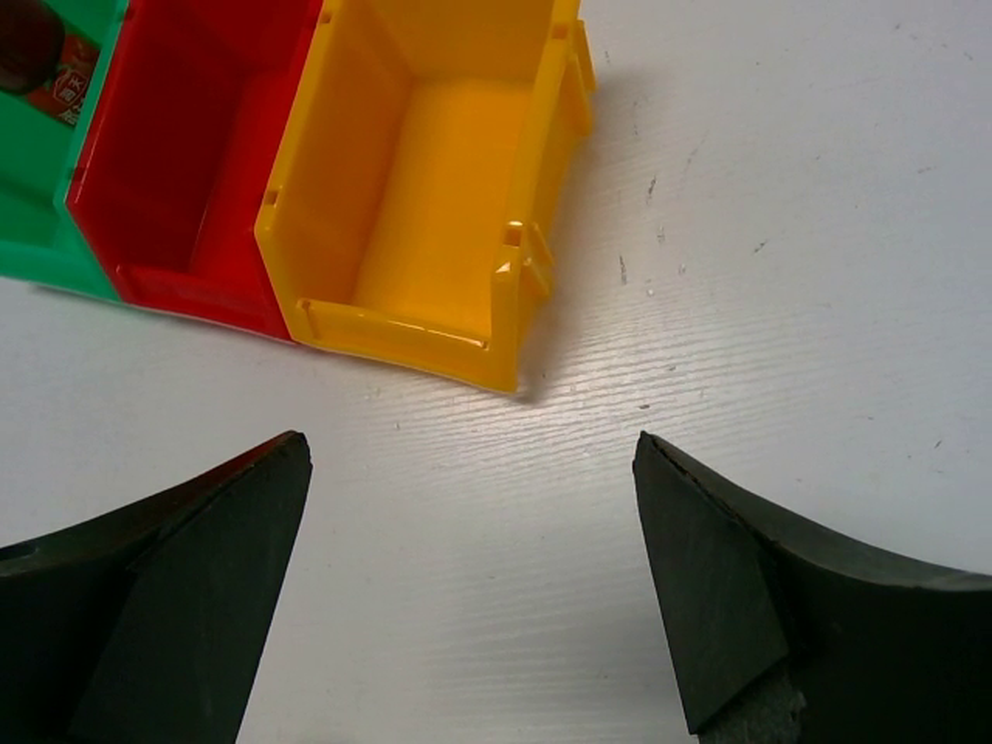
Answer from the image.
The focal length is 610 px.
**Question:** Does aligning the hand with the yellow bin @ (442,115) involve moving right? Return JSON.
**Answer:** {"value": false}

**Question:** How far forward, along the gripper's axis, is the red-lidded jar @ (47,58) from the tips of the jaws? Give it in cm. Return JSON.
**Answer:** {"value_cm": 24.2}

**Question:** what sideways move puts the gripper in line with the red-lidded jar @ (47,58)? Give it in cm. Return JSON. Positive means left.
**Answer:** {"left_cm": 22.7}

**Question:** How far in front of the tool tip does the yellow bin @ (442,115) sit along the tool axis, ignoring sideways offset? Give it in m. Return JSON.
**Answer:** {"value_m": 0.245}

